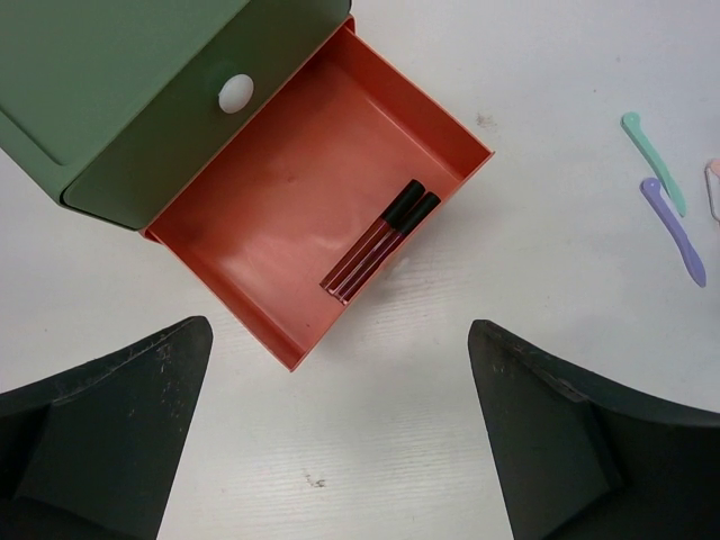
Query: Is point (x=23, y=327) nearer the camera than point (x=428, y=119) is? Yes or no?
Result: No
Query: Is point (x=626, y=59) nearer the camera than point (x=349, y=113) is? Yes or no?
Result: No
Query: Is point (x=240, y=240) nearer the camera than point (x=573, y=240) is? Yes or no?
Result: Yes
